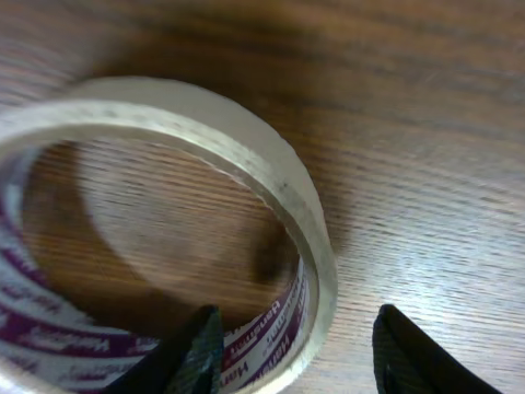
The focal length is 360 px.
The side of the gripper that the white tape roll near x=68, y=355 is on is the left.
